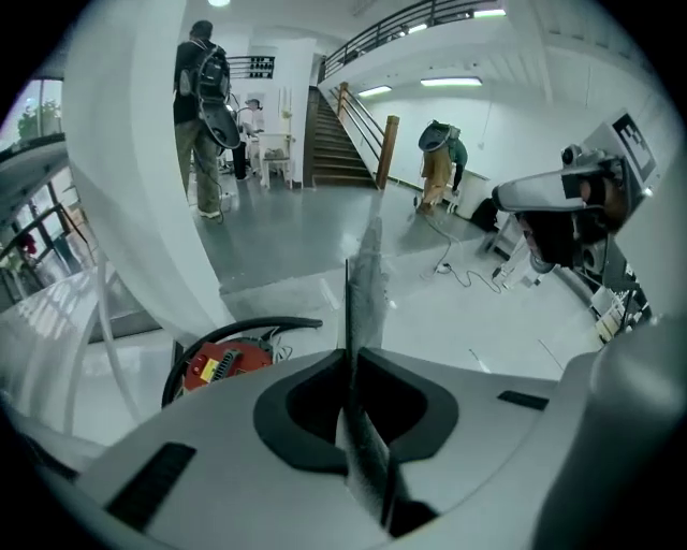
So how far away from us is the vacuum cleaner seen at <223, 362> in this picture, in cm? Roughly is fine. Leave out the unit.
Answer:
34
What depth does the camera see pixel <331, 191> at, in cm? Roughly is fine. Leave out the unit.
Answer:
216
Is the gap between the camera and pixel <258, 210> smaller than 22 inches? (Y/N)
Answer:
N
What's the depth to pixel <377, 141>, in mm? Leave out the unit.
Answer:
2747
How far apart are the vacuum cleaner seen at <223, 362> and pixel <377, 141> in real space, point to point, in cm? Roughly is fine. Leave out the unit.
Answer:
390
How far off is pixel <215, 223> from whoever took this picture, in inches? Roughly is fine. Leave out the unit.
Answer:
43
